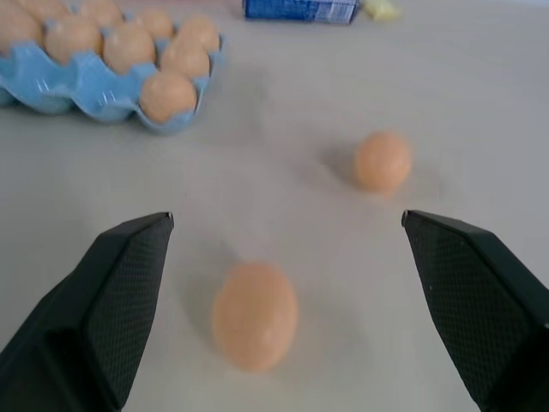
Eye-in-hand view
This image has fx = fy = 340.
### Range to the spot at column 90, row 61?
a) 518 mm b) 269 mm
b)

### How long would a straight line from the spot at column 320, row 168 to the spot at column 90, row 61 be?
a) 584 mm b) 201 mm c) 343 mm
b)

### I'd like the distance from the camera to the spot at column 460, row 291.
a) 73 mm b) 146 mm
a)

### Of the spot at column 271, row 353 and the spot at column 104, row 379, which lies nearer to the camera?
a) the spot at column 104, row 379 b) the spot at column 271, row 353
a)

